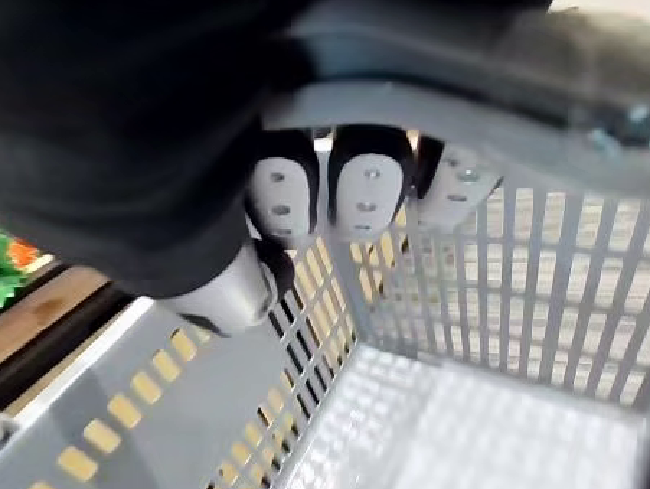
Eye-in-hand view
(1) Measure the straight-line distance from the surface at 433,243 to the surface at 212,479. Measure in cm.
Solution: About 19.2cm
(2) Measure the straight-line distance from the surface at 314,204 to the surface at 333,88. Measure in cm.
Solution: About 3.7cm
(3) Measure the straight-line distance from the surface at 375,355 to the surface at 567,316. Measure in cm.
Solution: About 14.6cm
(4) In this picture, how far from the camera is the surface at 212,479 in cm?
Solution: About 24.2cm
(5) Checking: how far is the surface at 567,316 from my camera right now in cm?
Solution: About 27.2cm
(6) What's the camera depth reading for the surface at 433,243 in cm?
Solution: About 27.9cm
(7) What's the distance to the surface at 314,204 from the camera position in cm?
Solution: About 10.1cm
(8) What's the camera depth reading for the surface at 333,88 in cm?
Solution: About 6.8cm
